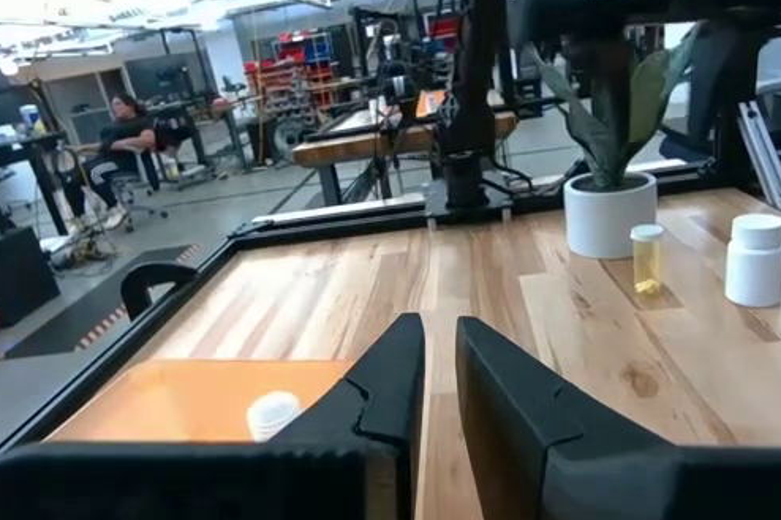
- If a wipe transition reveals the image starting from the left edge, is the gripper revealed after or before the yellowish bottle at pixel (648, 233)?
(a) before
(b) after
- a
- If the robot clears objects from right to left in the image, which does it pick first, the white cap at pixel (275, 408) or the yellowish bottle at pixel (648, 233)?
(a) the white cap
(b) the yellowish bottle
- b
